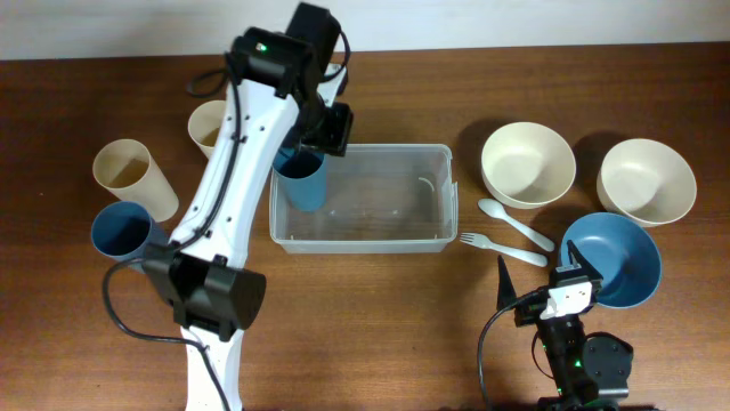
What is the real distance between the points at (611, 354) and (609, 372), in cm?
2.2
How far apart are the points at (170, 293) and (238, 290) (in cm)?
8.1
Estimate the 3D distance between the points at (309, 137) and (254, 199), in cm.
17.4
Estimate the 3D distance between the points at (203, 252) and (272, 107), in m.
0.15
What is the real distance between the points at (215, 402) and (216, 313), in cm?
16.4
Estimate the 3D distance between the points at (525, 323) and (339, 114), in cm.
39.3
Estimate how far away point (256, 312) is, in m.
0.57
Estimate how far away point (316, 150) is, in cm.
69.2
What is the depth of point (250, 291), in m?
0.53
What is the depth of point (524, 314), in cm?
69.8
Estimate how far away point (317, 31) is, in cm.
57.6
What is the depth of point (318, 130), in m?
0.66
